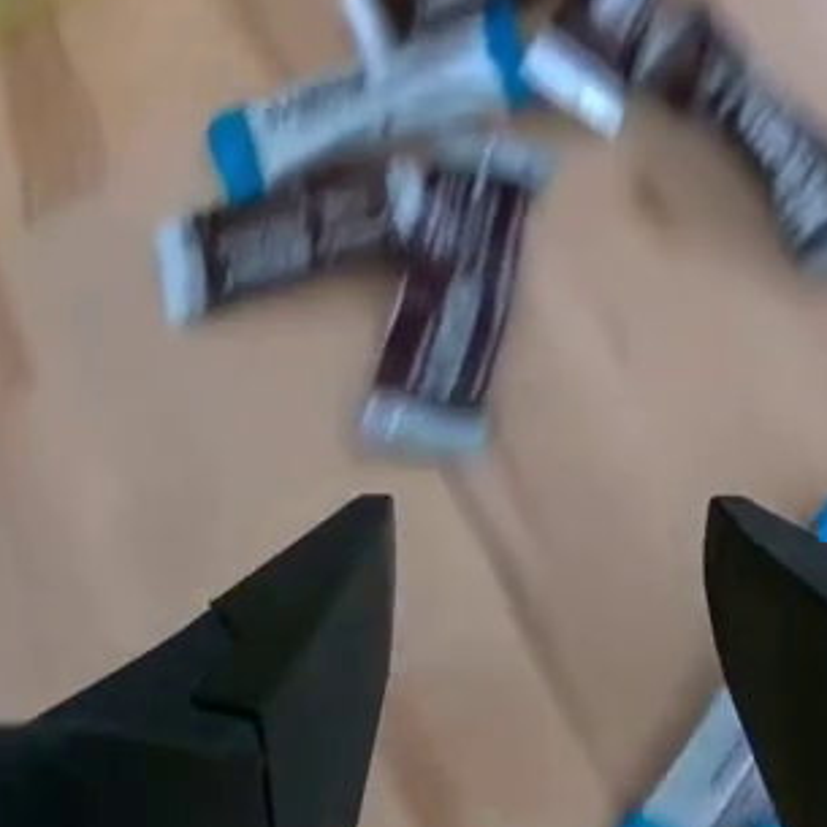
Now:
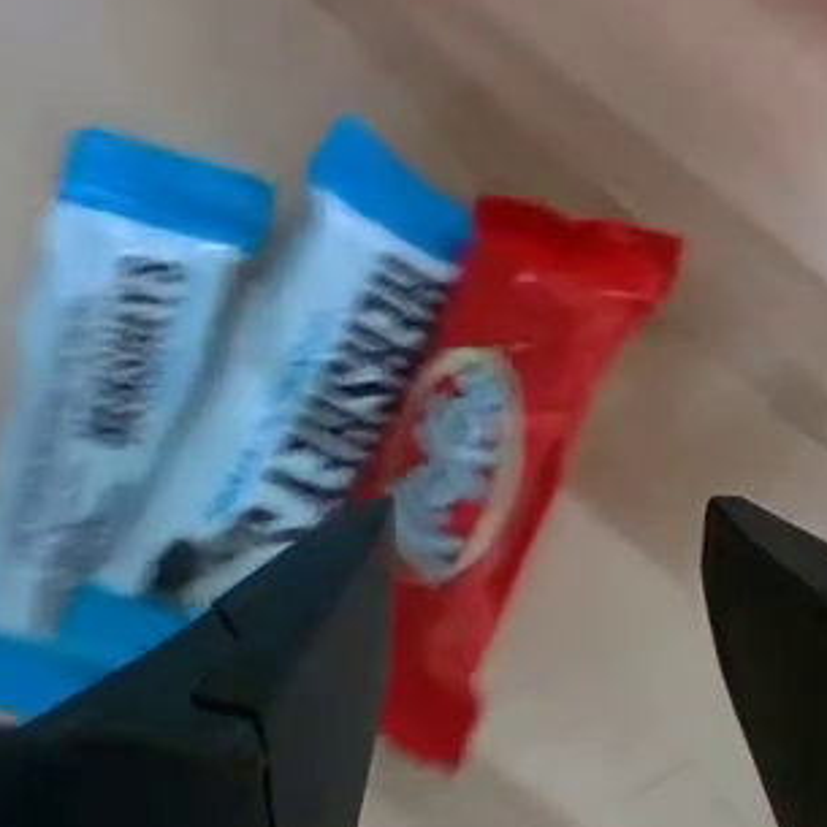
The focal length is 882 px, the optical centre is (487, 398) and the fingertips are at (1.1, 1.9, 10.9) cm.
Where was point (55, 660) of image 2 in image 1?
out of view
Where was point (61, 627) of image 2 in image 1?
out of view
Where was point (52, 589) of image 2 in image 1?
[726, 823]
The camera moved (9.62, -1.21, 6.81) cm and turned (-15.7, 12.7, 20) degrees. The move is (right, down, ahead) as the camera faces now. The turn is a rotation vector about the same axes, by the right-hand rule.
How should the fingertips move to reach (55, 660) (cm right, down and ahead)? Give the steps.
Match in image 1: out of view, so can't triangulate
Estimated depth ≈ 14.2 cm
Right of the camera = (x - centre x) × depth / focal length = (55 - 487) × 14.2 / 882 = -7.0 cm
Down from the camera = (y - centre y) × depth / focal length = (660 - 398) × 14.2 / 882 = 4.2 cm
Offset = (right, down, depth) - fingertips = (-7.0, 4.2, 14.2) - (1.1, 1.9, 10.9) = (-8.1, 2.3, 3.3) cm
Would closing now pinch that exact spot? no
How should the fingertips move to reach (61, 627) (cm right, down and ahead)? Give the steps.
Match in image 1: out of view, so can't triangulate
Estimated depth ≈ 14.0 cm
Right of the camera = (x - centre x) × depth / focal length = (61 - 487) × 14.0 / 882 = -6.8 cm
Down from the camera = (y - centre y) × depth / focal length = (627 - 398) × 14.0 / 882 = 3.6 cm
Offset = (right, down, depth) - fingertips = (-6.8, 3.6, 14.0) - (1.1, 1.9, 10.9) = (-7.9, 1.7, 3.1) cm
Would closing now pinch that exact spot? no
